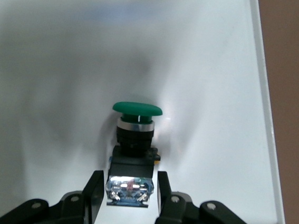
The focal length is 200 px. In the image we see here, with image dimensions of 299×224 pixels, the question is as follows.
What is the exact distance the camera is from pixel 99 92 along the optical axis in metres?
0.183

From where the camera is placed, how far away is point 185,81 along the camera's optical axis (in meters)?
0.186

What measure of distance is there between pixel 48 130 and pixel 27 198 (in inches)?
2.69

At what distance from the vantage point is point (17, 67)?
0.579ft

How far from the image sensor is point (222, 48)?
0.606 feet

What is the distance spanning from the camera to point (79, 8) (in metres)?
0.175

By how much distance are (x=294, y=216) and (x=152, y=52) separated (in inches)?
8.98

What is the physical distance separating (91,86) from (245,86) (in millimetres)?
141

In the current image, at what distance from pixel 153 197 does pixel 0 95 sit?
0.555 feet

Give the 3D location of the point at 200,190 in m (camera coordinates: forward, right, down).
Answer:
(0.196, 0.048, 0.075)

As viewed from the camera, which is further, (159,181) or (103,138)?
(103,138)

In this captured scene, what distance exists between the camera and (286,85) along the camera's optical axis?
205mm

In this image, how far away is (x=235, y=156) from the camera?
0.642 ft

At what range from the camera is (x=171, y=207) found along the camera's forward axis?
11.0 centimetres

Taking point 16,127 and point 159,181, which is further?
point 16,127

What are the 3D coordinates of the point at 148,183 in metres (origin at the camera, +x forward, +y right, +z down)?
(0.159, -0.001, 0.056)
